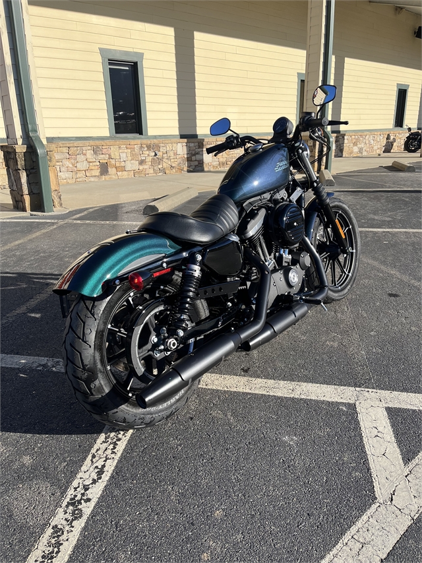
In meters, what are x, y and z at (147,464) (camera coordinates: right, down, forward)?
(-0.32, 0.92, 2.07)

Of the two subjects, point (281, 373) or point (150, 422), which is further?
point (281, 373)

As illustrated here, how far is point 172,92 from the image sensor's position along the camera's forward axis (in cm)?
1244

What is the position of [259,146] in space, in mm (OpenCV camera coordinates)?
(357, -992, 3027)

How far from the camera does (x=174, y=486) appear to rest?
76.4 inches

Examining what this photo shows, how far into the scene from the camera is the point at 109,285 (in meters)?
2.06

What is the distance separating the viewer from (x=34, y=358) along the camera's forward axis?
301cm

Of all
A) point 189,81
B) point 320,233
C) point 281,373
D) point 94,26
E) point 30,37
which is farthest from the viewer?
point 189,81

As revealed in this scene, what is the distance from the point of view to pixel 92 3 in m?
10.3

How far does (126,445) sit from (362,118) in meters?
20.1

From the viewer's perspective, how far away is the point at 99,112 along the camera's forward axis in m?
11.2

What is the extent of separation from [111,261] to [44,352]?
1.40m

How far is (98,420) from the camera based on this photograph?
2.09 meters

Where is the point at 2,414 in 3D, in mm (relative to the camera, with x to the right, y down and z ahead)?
(-1238, 790, 2436)

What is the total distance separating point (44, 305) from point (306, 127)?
2815 millimetres

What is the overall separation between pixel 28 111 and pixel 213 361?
7.28 metres

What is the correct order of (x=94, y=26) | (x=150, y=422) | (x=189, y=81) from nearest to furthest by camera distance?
(x=150, y=422)
(x=94, y=26)
(x=189, y=81)

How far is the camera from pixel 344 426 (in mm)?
2293

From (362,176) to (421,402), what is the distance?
10.5 meters

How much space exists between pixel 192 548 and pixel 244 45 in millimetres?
14830

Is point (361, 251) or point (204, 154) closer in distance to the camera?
point (361, 251)

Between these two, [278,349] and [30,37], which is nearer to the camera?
[278,349]

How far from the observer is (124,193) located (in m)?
9.46
